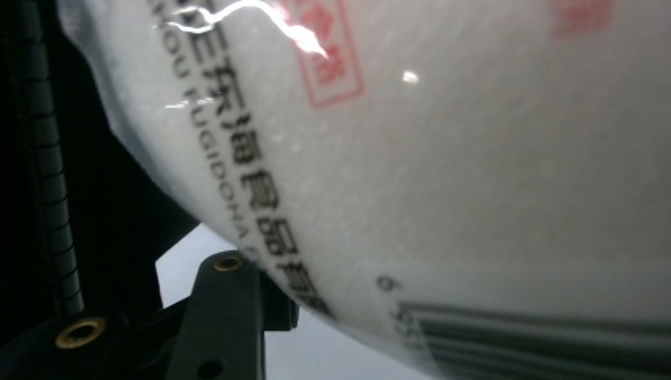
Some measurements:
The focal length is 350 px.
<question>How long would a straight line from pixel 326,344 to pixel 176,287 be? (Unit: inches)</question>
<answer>7.7 inches</answer>
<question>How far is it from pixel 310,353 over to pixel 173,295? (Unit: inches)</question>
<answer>7.2 inches</answer>
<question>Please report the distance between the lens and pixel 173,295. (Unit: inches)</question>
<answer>13.5 inches</answer>
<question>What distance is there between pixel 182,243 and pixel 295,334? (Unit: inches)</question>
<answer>8.4 inches</answer>
